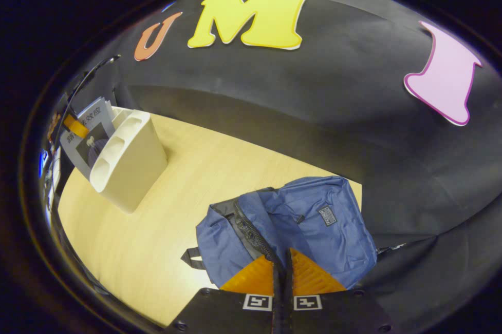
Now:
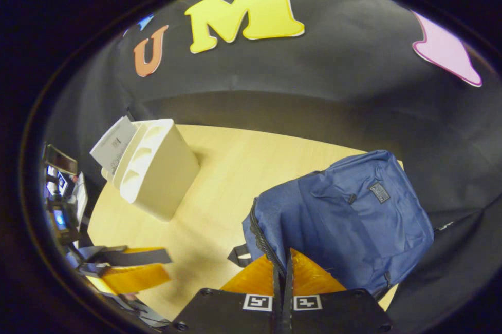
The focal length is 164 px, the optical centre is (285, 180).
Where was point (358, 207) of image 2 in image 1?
[305, 227]
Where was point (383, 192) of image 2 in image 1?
[331, 215]
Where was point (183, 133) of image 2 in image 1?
[157, 126]
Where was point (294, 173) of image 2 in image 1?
[255, 183]
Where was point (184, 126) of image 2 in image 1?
[159, 119]
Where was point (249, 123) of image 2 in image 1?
[222, 126]
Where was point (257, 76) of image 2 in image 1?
[240, 83]
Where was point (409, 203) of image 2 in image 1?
[355, 228]
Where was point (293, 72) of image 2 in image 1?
[275, 86]
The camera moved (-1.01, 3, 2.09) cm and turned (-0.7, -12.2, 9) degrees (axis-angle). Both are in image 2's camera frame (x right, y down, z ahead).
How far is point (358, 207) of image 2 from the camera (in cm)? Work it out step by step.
Match in image 1: (305, 227)
Lens distortion: too large to triangulate
Depth: about 28.7 cm
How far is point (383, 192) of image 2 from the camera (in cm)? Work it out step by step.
Match in image 1: (331, 215)
Lens distortion: too large to triangulate
Depth: about 28.5 cm
